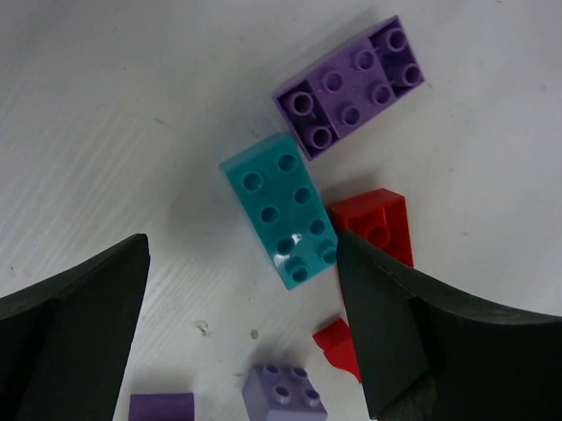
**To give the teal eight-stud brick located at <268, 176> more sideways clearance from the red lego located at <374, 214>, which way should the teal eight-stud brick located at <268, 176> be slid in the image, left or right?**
Left.

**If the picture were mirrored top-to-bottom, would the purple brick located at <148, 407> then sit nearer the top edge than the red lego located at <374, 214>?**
Yes.

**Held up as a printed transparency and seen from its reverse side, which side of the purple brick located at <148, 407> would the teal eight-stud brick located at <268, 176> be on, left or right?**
Left.

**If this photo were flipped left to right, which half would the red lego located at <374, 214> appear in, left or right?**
Left.

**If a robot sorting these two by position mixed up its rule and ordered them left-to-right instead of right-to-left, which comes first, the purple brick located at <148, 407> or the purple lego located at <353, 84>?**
The purple brick.

